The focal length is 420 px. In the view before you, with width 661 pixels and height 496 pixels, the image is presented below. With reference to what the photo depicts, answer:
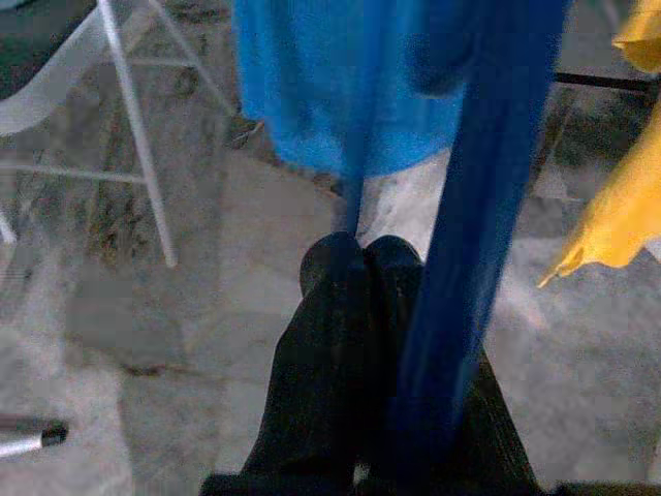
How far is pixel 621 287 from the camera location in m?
0.708

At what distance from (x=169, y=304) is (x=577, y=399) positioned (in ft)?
2.345

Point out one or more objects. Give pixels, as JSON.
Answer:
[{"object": "blue plastic hanger", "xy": [486, 208]}]

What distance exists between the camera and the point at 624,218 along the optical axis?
1.460 feet

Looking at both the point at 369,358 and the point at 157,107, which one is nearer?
the point at 369,358

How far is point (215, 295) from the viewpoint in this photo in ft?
2.611

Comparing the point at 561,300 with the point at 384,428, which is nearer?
the point at 384,428

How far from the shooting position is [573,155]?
82.8 centimetres

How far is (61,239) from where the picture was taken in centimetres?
88.9

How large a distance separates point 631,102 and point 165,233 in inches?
38.32

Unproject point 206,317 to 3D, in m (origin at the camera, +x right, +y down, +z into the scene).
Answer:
(-0.229, 0.138, 0.779)

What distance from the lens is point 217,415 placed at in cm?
70.2

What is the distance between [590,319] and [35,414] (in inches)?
37.93

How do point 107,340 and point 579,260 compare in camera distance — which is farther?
point 107,340

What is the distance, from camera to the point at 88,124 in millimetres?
1029

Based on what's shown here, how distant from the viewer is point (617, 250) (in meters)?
0.480

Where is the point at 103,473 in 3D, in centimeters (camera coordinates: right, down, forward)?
(-36.8, 37.5, 68.3)

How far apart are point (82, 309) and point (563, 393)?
868mm
